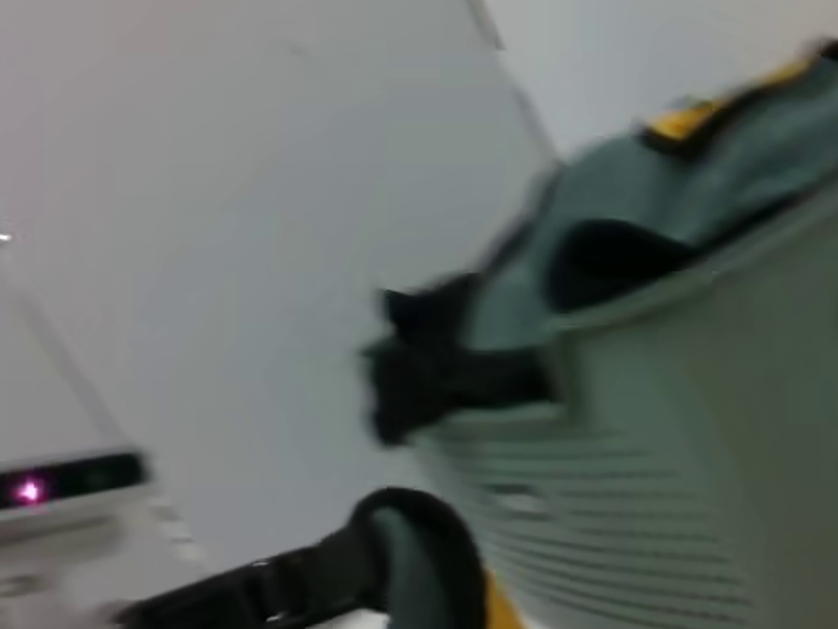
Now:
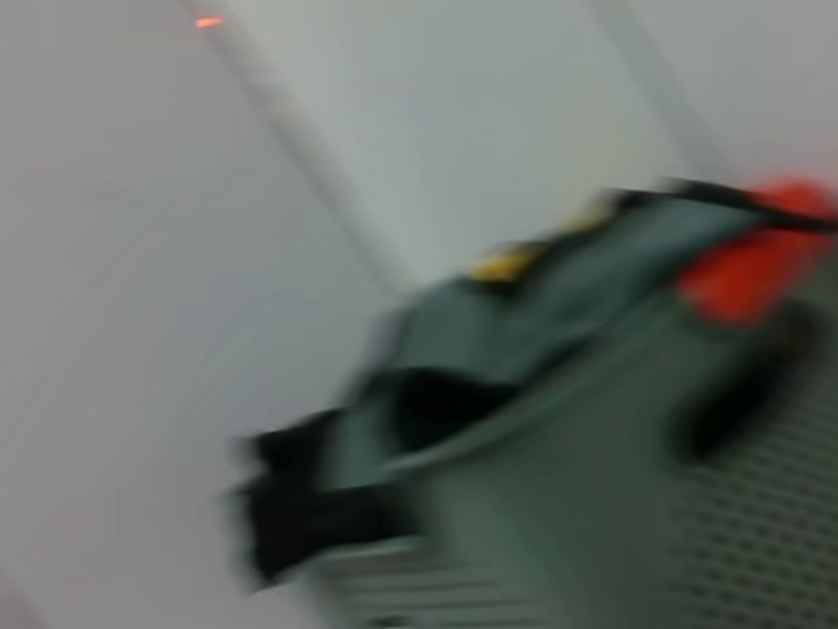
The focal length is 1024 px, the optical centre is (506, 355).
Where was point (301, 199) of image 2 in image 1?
[430, 50]
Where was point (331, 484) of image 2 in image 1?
[469, 345]
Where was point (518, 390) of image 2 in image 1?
[694, 247]
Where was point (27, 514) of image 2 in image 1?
[159, 363]
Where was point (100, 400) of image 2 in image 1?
[229, 254]
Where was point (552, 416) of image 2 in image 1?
[737, 275]
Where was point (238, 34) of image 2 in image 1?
out of view
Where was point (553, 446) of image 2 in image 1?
[736, 309]
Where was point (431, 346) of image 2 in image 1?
[580, 204]
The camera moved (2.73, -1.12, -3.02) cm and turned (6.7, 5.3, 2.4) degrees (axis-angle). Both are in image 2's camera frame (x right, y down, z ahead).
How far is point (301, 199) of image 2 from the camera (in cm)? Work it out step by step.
In image 1: (430, 50)
Lens distortion: small
With the camera's turn undone = (430, 50) rotated by (-6.7, -5.3, -2.4) degrees = (327, 179)
Shift in x = 327 - 301 = 26 px
Pixels from centre = 327 - 506 = -179 px
Depth = (focal length * move right - pixels from centre * move ahead) / shift = (1024 * 2.73 - (-179) * (-3.02)) / 26 = (2795.52 - 540.58) / 26 = 2254.94 / 26 = 86.7 cm
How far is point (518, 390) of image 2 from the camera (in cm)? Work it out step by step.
In image 1: (694, 247)
Lens distortion: small
With the camera's turn undone = (694, 247) rotated by (-6.7, -5.3, -2.4) degrees = (594, 362)
Shift in x = 594 - 518 = 76 px
Pixels from centre = 594 - 506 = 88 px
Depth = (focal length * move right - pixels from centre * move ahead) / shift = (1024 * 2.73 - 88 * (-3.02)) / 76 = (2795.52 - (-265.76)) / 76 = 3061.28 / 76 = 40.3 cm
